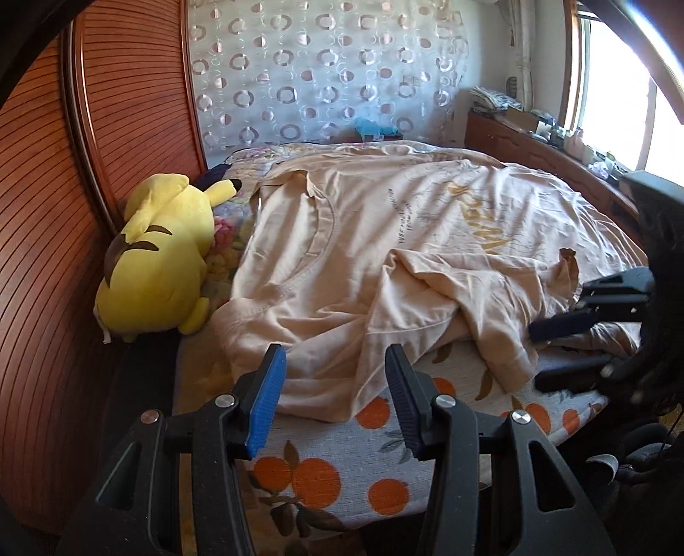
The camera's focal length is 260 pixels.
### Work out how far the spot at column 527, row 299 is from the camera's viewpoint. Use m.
Around 0.184 m.

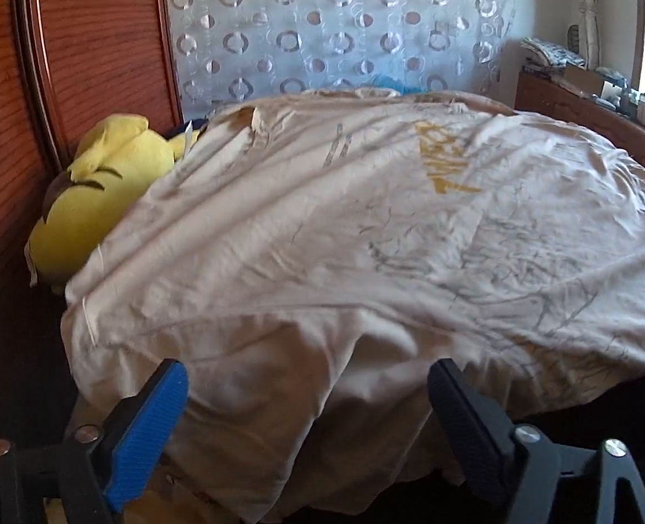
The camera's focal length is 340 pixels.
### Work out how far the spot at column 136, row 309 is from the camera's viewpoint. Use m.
Around 0.149 m.

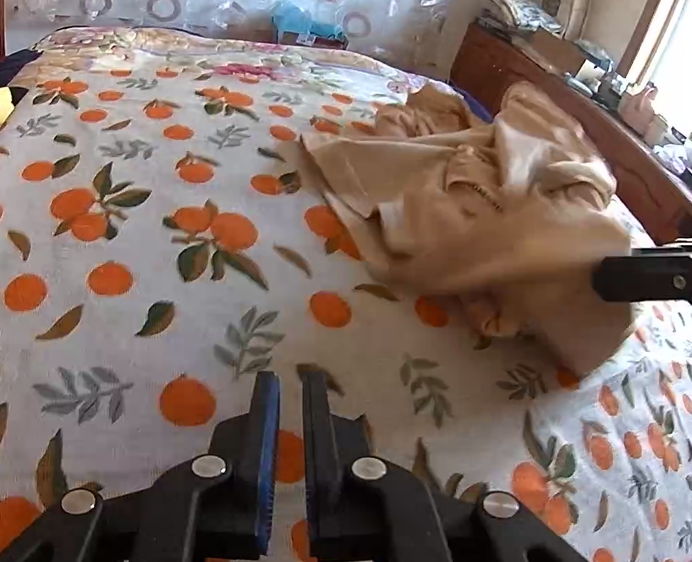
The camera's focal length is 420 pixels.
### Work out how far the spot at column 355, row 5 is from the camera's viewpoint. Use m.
Around 1.778 m.

